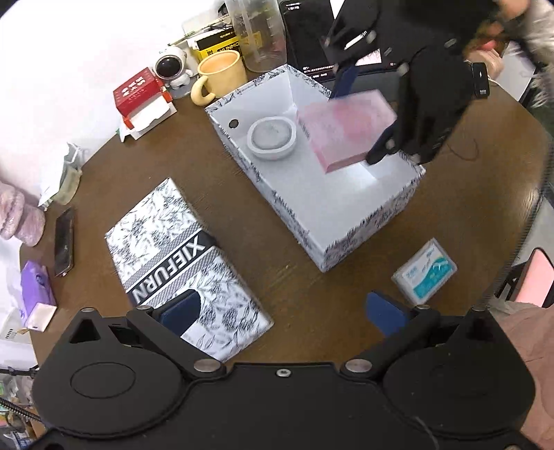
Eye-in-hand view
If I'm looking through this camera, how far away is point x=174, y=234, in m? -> 0.347
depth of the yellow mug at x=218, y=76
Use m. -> 0.435
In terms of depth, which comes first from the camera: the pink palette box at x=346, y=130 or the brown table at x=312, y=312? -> pink palette box
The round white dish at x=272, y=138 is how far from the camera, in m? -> 0.390
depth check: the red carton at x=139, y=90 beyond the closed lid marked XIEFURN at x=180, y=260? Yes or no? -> yes
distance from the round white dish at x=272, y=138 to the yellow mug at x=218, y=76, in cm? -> 19.8
